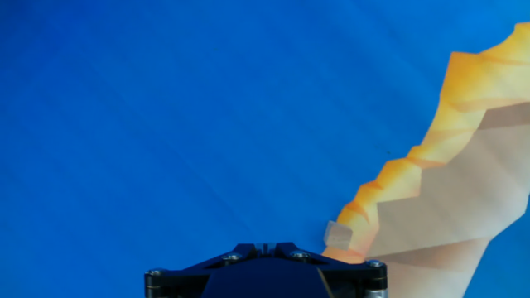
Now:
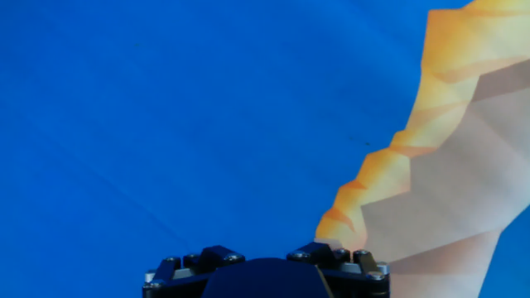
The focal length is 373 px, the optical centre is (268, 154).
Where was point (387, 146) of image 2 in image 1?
[405, 156]
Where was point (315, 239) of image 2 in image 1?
[336, 225]
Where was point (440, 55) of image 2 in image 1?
[457, 89]
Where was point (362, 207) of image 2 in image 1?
[377, 204]
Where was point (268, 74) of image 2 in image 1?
[316, 86]
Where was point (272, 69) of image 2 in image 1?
[319, 82]
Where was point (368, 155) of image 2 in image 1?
[387, 162]
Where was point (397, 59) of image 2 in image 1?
[422, 87]
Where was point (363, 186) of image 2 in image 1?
[381, 187]
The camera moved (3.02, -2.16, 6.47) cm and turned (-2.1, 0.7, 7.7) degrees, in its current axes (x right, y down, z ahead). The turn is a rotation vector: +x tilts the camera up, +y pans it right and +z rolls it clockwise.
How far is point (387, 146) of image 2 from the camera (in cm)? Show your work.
In image 1: (405, 156)
Lens distortion: small
With the camera's turn undone = (405, 156) rotated by (2.1, -0.7, -7.7) degrees = (398, 124)
Parallax in y = 124 - 146 = -22 px
Pixels from centre = 124 - 154 = -30 px
Depth = (focal length * move down - pixels from centre * move ahead) / parallax = (373 * (-2.16) - (-30) * 6.47) / (-22) = (-805.68 - (-194.1)) / (-22) = -611.58 / (-22) = 27.8 cm
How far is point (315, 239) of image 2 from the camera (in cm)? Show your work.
In image 1: (336, 225)
Lens distortion: small
With the camera's turn undone = (336, 225) rotated by (2.1, -0.7, -7.7) degrees = (339, 201)
Parallax in y = 201 - 239 = -38 px
Pixels from centre = 201 - 154 = 47 px
Depth = (focal length * move down - pixels from centre * move ahead) / parallax = (373 * (-2.16) - 47 * 6.47) / (-38) = (-805.68 - 304.09) / (-38) = -1109.77 / (-38) = 29.2 cm
